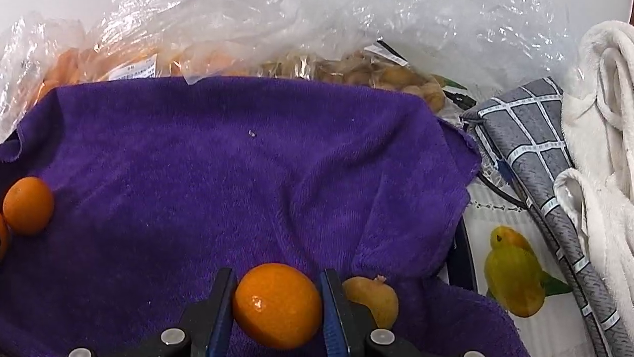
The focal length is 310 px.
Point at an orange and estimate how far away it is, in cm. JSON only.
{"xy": [275, 305], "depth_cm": 9.8}
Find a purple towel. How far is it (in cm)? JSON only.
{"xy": [173, 181], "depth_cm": 18.9}
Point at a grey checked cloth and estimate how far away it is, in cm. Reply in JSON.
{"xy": [517, 127], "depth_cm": 17.3}
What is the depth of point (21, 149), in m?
0.186
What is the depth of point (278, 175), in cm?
18.6
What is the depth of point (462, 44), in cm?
17.5
